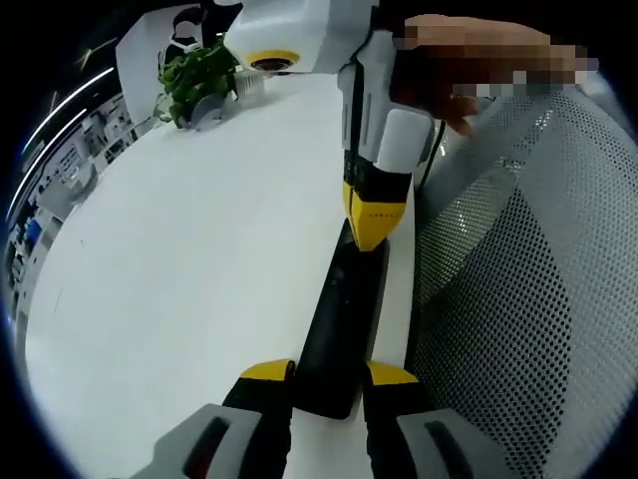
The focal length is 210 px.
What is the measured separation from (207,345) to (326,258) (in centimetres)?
11.6

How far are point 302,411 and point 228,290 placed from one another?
0.346ft

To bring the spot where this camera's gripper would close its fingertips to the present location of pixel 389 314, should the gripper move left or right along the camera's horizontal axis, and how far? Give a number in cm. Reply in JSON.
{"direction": "right", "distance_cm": 4.5}

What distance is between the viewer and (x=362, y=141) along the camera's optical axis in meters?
0.10

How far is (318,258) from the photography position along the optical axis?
16.9cm

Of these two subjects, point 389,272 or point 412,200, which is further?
point 412,200

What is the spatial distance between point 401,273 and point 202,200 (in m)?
0.23

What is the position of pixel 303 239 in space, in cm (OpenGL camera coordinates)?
(-2.3, 1.4, -18.0)

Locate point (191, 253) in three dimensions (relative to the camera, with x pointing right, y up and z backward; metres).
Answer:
(-0.134, 0.002, -0.173)

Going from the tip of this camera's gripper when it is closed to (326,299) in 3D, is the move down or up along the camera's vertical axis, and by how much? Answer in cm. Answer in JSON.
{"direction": "up", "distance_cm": 2.1}

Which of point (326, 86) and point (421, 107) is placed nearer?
point (421, 107)

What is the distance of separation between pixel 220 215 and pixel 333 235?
12.4 centimetres

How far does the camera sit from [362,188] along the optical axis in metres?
0.11

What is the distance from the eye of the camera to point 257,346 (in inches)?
5.09

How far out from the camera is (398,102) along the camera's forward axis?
0.219ft

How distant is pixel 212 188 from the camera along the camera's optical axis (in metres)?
0.23

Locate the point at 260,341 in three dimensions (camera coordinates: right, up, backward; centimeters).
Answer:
(-4.8, -5.9, -13.2)

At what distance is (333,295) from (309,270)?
33 mm

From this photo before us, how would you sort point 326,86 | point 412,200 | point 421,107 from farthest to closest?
point 326,86, point 412,200, point 421,107

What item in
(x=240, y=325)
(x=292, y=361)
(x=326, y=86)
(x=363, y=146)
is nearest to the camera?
(x=363, y=146)

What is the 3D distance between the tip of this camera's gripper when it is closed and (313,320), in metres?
0.01

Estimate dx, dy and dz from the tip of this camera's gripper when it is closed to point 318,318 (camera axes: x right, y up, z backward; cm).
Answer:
(-0.5, 1.0, -1.0)

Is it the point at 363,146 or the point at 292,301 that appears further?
the point at 292,301

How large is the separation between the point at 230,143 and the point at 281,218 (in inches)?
9.44

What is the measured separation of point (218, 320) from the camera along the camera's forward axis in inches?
5.45

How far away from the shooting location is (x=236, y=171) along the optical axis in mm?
250

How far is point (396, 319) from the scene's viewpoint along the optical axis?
5.48 inches
